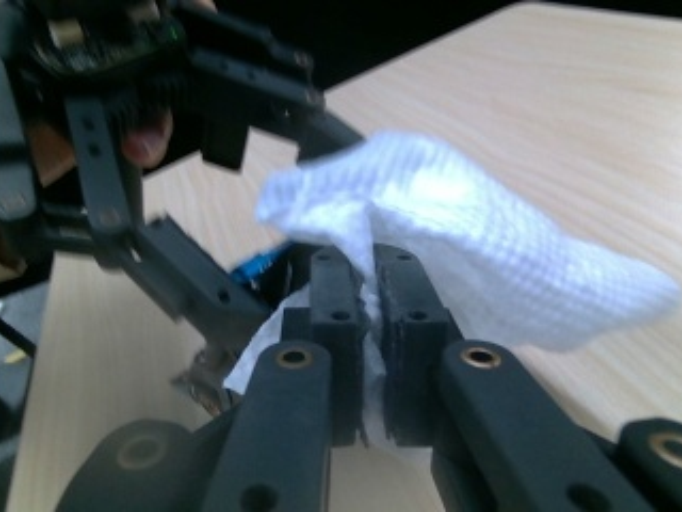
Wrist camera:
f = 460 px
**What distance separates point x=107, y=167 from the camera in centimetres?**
Somewhere near 12.4 centimeters.

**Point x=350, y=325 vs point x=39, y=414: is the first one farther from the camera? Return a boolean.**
false

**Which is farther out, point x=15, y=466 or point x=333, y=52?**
Point x=333, y=52 lies farther out.

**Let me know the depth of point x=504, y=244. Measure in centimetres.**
Roughly 11.2 centimeters.

